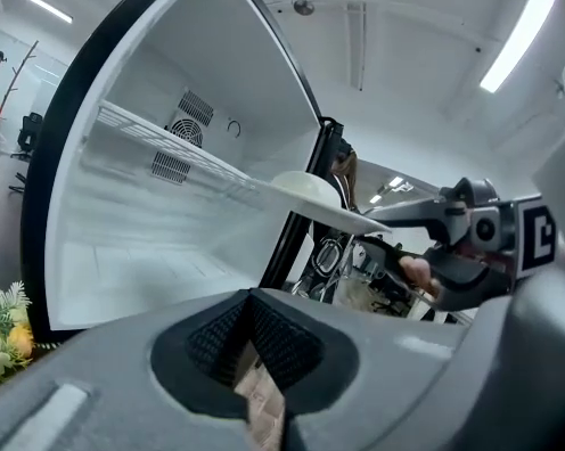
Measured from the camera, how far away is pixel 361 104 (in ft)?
7.65

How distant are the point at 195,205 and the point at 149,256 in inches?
6.90

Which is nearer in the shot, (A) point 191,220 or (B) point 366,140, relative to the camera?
(A) point 191,220

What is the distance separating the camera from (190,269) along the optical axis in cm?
30.8

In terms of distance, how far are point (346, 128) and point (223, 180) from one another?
8.658ft

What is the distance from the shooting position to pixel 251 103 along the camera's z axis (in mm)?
332

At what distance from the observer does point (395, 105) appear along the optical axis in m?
2.19

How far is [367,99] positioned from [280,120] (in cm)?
298.9

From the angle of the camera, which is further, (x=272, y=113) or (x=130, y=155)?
(x=272, y=113)

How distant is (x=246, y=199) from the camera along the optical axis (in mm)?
431

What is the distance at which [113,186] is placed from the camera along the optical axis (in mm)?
216

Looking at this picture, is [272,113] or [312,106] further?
[272,113]

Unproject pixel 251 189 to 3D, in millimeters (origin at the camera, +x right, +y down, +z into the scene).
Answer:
(-79, -91, 426)

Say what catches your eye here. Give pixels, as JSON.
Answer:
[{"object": "wire shelf", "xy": [175, 146]}]

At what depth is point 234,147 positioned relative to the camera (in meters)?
0.43

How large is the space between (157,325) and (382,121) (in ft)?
10.45

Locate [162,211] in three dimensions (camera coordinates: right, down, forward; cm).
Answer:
(-26.5, -2.7, 32.4)

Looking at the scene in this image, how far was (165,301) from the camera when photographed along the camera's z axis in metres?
0.20
